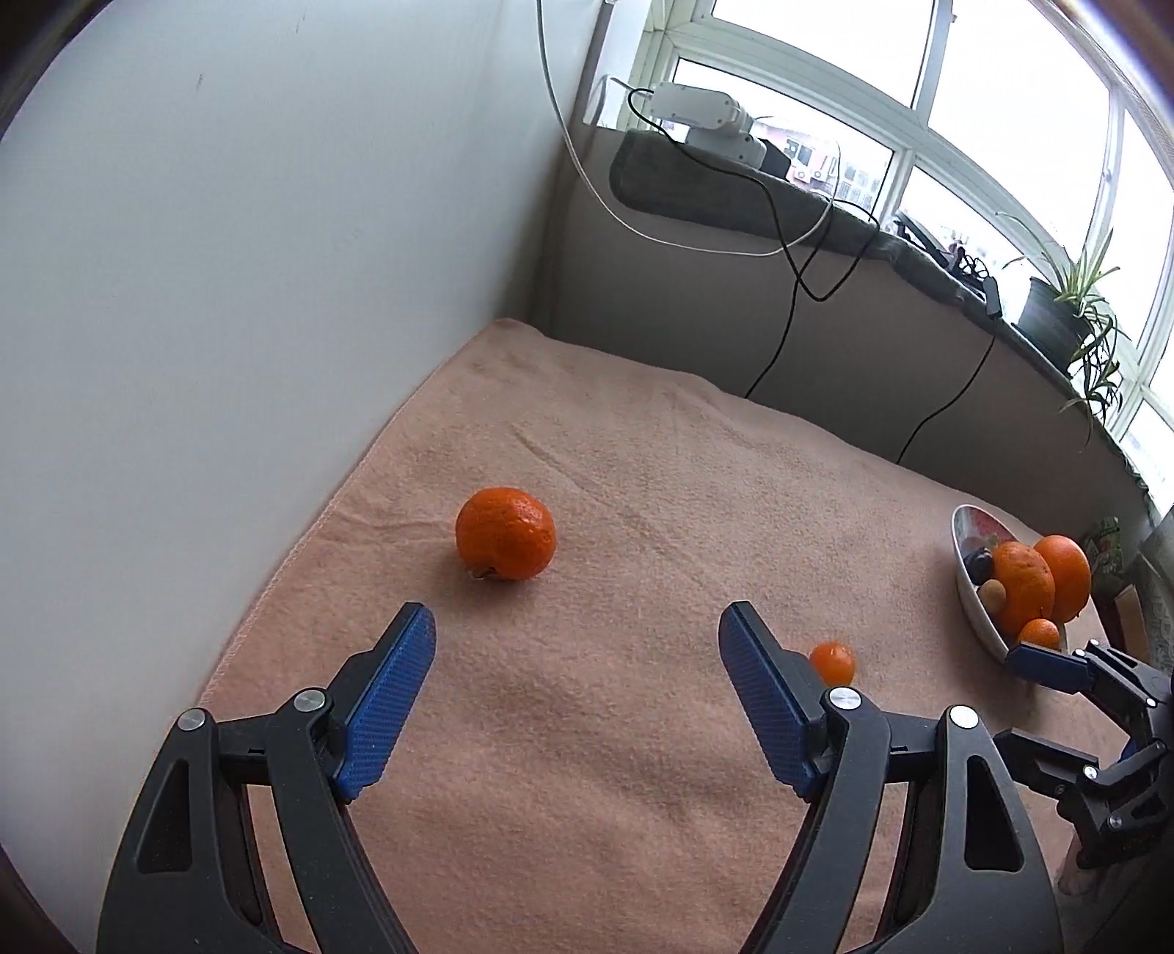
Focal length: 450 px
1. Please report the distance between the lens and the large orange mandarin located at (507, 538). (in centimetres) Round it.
17
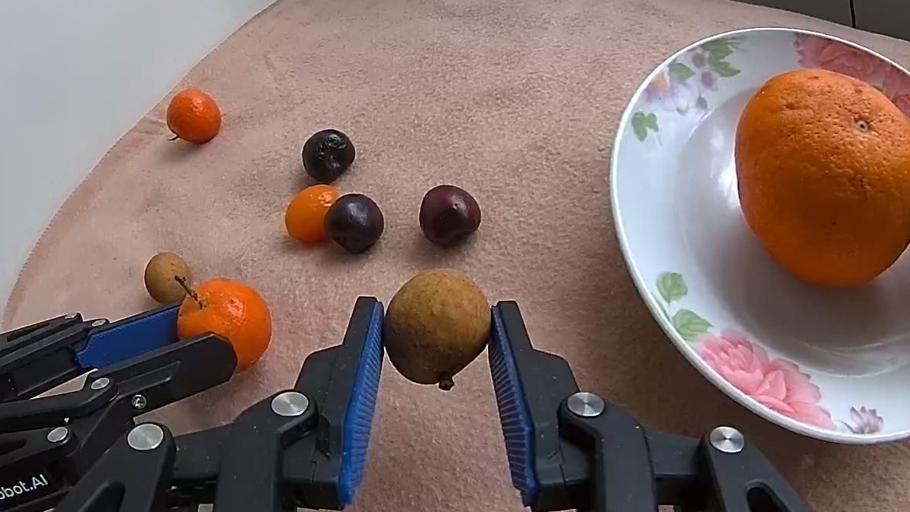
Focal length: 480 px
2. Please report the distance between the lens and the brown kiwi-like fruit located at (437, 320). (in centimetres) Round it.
11
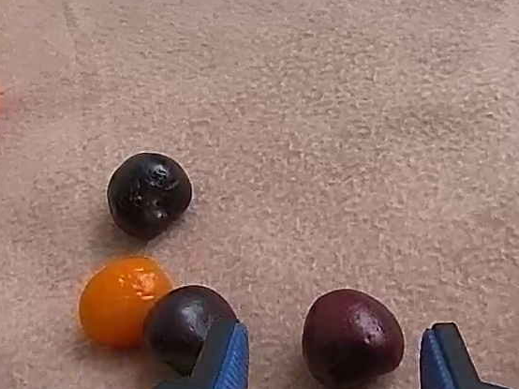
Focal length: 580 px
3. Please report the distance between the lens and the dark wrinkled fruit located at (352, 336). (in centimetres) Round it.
13
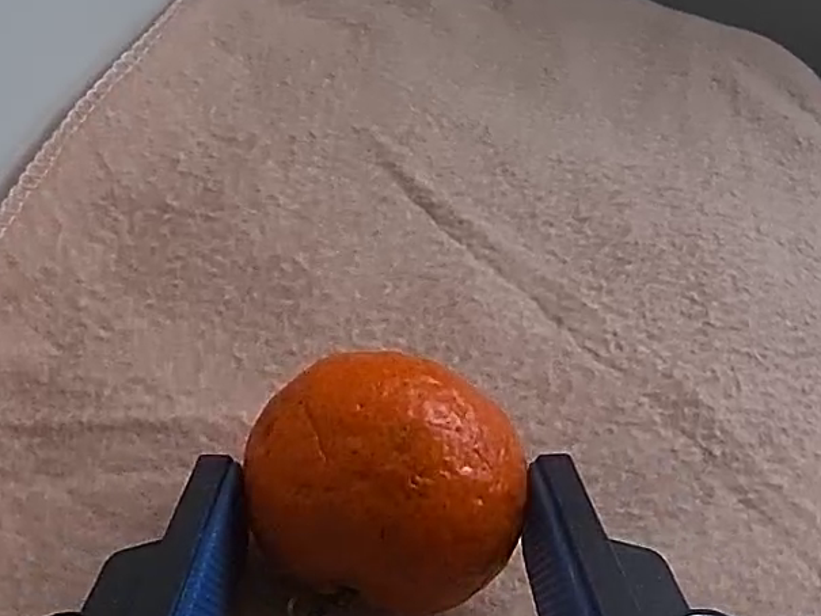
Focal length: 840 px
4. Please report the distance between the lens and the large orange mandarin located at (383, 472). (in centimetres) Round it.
10
